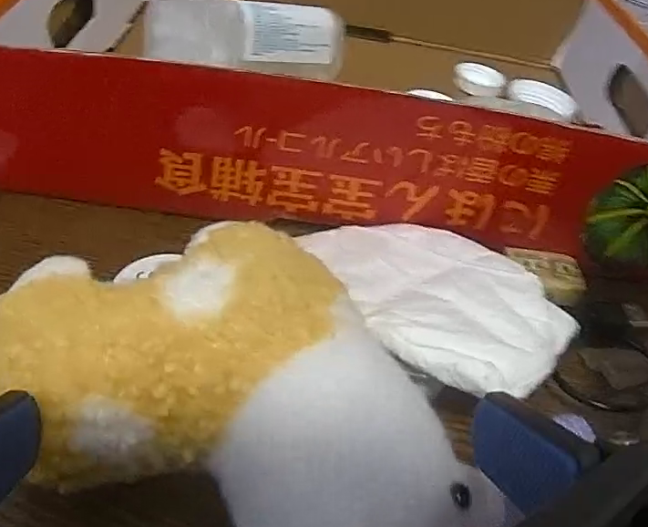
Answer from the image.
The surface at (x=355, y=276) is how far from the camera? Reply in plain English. Measured from the camera, the surface at (x=355, y=276) is 225 millimeters away.
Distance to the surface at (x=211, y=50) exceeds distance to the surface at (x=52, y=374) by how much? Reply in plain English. The camera's distance to the surface at (x=211, y=50) is greater than its distance to the surface at (x=52, y=374) by 159 millimeters.
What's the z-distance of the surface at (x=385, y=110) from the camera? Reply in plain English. Measured from the camera, the surface at (x=385, y=110) is 228 millimeters away.
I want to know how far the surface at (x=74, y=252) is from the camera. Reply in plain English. Looking through the camera, the surface at (x=74, y=252) is about 244 millimeters away.
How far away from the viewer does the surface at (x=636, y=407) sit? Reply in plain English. In this image, the depth of the surface at (x=636, y=407) is roughly 227 millimeters.
